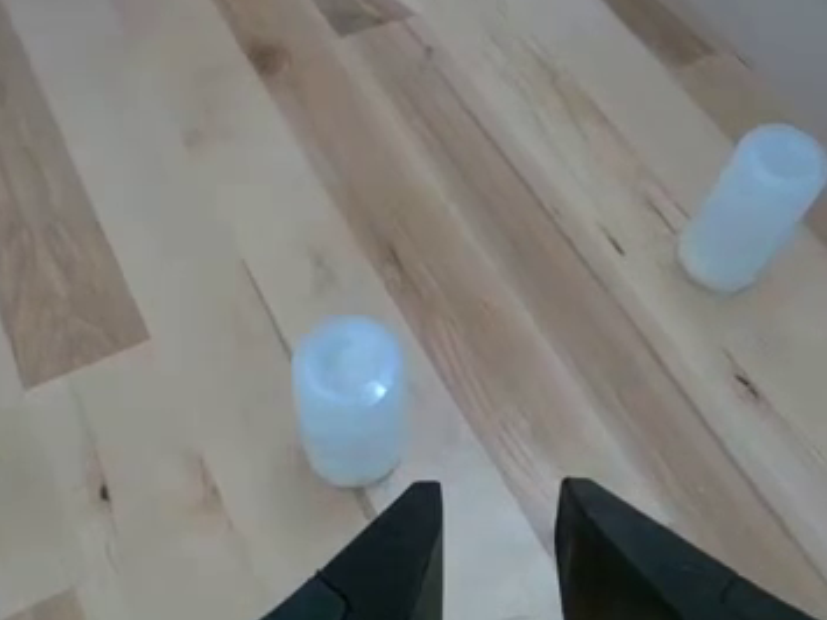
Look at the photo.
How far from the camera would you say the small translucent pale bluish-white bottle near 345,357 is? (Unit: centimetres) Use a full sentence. Seen from the camera, the small translucent pale bluish-white bottle near 345,357 lies at a depth of 21.3 cm.
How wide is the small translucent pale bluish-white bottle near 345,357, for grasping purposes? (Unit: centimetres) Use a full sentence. In reality, the small translucent pale bluish-white bottle near 345,357 is 3.1 cm wide.
